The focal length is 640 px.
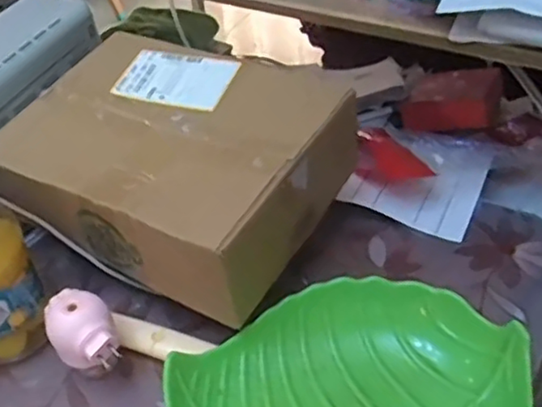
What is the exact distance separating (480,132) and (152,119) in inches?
17.43

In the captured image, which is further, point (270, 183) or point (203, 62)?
point (203, 62)

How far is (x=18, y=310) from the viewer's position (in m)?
0.602

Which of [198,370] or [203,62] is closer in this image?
[198,370]

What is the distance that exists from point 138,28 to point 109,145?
53.8 cm

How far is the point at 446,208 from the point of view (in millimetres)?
739

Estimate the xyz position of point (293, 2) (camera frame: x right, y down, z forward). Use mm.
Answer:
(24, -215, 688)

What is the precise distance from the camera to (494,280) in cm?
66.5

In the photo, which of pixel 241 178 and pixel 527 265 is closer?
pixel 241 178

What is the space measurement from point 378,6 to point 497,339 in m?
0.352

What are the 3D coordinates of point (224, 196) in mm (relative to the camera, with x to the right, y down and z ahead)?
(-40, -6, 549)

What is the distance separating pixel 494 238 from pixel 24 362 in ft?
1.664

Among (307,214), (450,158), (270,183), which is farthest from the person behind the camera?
(450,158)

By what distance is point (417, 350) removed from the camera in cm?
58.1

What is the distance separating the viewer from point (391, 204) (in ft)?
2.441

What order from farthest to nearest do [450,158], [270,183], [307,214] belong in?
[450,158] → [307,214] → [270,183]

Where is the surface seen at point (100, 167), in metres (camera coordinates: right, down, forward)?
(-0.163, -0.035, 0.609)

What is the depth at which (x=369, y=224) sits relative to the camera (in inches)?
28.74

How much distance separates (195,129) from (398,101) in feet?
1.237

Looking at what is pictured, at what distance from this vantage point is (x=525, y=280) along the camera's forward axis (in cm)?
66.7

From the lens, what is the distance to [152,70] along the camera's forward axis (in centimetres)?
70.3

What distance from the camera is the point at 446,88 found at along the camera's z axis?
3.011 feet

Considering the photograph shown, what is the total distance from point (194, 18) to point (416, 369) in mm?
781
